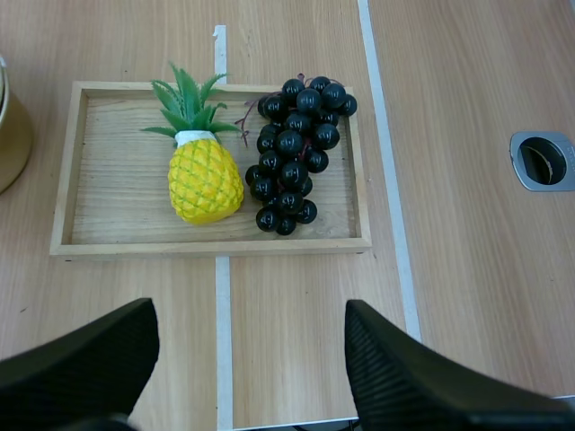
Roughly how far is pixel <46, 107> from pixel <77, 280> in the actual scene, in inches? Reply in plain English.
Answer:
My estimate is 6.7 inches.
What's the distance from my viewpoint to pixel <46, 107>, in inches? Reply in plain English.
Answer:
Estimated at 12.8 inches.
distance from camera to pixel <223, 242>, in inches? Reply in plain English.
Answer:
Pixel <223, 242> sits about 11.2 inches away.
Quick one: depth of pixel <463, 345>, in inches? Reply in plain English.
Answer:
That's 12.1 inches.
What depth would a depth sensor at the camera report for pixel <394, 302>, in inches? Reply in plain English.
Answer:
12.2 inches, roughly.
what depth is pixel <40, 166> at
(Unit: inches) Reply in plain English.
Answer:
Maybe 12.2 inches.
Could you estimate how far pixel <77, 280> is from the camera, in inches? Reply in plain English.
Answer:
11.3 inches or so.
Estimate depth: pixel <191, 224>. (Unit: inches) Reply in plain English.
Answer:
Looks like 10.9 inches.
